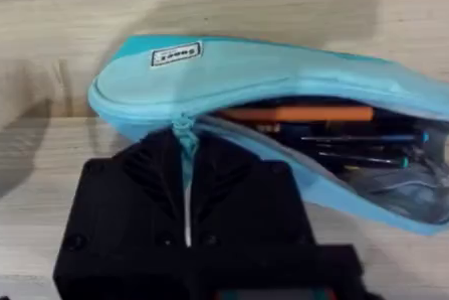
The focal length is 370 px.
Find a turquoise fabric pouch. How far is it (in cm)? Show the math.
Position in the image: (174, 78)
Endpoints: (92, 85), (443, 154)
Size in the image = √((443 − 92)² + (154 − 85)²) = 358 px
Real size ≈ 22.4 cm
Distance from the camera = focal length × real size / size in the image = 370 × 22.4 / 358 = 23.2 cm
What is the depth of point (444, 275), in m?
0.289
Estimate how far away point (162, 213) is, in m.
0.137
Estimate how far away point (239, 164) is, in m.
0.159
